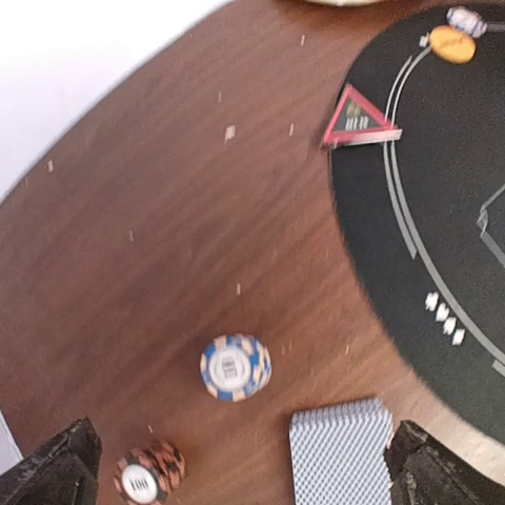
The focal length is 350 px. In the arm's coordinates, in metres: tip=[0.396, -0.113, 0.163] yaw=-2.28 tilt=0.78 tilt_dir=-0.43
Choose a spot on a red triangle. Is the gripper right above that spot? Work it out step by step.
Red triangle: at (374, 121)
Going straight down, the gripper lands at: (299, 403)
Offset right in the image: about 0.074 m
Offset up in the image: about 0.211 m
Image right, in the arm's axes = (cos(yaw), sin(yaw)) = (cos(-2.28), sin(-2.28)) = (-0.651, -0.759)
Image up, in the arm's axes = (-sin(yaw), cos(yaw)) = (0.759, -0.651)
Move = offset right * image right + offset up * image up = 0.074 * (-0.651, -0.759) + 0.211 * (0.759, -0.651) = (0.112, -0.194) m
Goal = tip + move = (0.396, -0.113) + (0.112, -0.194) = (0.508, -0.307) m
Length of the move = sqrt(0.112^2 + (-0.194)^2) = 0.224 m
Lined up (within 0.02 m)? 0.224 >= 0.02, so no
